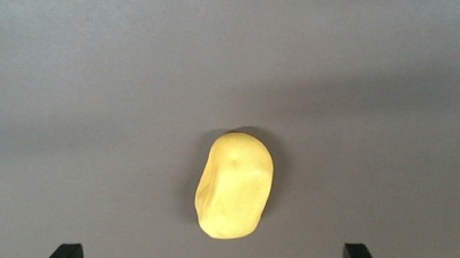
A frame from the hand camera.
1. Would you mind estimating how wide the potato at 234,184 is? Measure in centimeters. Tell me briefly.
Measured across, the potato at 234,184 comes to 5.8cm.
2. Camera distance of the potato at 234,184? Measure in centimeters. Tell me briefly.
The camera is separated from the potato at 234,184 by 35.2cm.
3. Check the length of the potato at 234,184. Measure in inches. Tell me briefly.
The longest side of the potato at 234,184 is approximately 3.6in.
